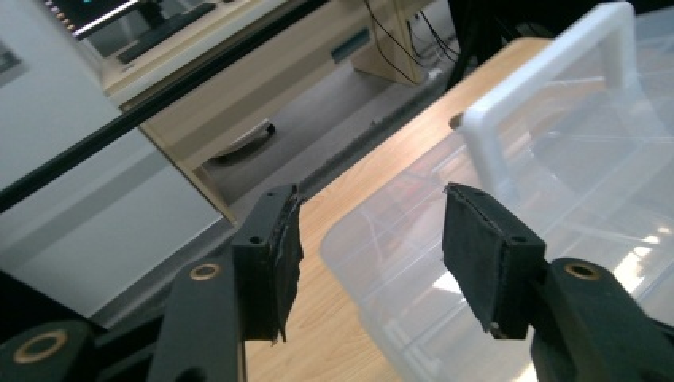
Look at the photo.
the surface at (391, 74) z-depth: 1.90m.
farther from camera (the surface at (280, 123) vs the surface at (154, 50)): The surface at (280, 123).
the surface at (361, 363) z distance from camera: 0.36m.
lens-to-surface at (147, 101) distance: 0.93m.
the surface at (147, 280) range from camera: 1.48m.
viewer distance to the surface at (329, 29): 1.50m.
